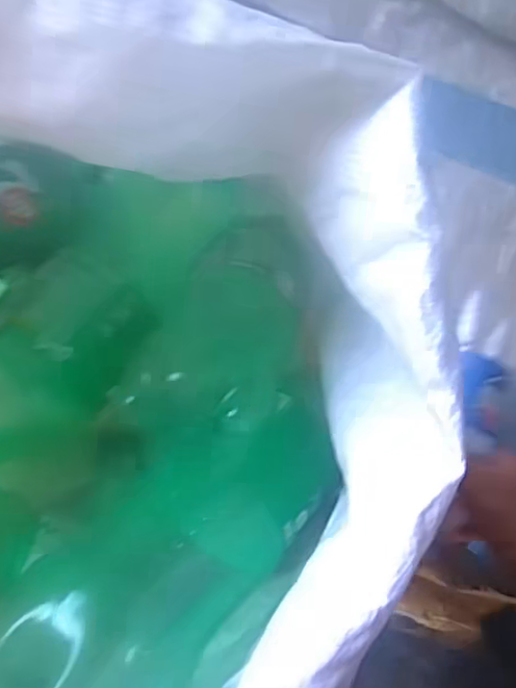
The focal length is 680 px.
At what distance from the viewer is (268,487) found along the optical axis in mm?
414

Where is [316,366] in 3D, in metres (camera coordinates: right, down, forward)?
(0.039, 0.016, 0.424)

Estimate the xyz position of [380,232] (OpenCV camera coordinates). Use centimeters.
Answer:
(4.9, -4.2, 26.6)

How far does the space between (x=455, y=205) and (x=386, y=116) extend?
1.703ft

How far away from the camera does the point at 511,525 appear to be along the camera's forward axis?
434mm

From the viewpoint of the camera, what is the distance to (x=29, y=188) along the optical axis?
0.47 m

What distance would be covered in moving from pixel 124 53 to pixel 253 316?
0.20 m

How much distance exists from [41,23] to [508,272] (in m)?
0.59

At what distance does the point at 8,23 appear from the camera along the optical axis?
0.862 feet

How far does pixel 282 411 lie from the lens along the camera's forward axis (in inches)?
16.74

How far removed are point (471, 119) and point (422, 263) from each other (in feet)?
1.98

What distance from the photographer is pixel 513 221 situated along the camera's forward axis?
2.456 feet

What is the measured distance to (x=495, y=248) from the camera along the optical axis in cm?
74.2

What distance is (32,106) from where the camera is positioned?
0.902ft

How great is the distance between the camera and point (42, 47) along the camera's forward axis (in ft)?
0.86

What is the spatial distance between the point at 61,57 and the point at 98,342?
0.696 ft

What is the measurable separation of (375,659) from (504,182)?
1.763ft

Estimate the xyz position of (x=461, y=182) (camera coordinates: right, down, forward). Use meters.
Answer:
(0.229, -0.176, 0.755)
